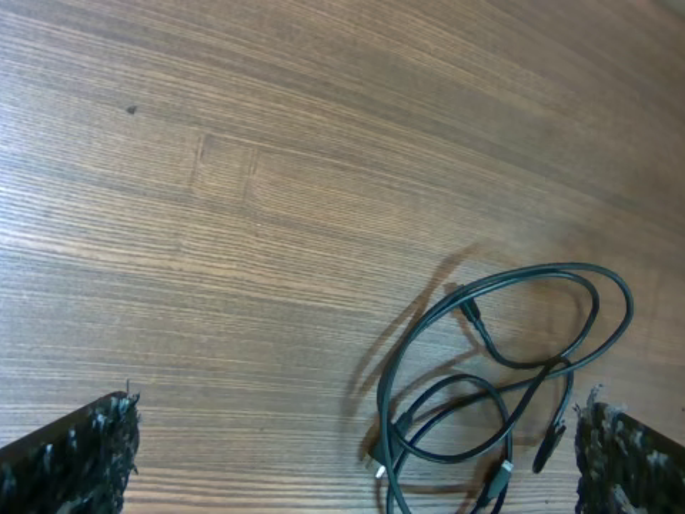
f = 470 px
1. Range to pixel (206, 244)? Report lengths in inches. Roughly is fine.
I'd say 12 in.
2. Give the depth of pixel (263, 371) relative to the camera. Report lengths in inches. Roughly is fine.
13 in, roughly.
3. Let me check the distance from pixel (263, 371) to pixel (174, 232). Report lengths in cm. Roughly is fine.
Approximately 11 cm.
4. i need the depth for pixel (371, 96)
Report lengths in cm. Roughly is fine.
Looks like 36 cm.
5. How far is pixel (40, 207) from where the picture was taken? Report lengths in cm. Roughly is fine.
The depth is 28 cm.
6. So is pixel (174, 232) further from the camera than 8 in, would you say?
Yes.
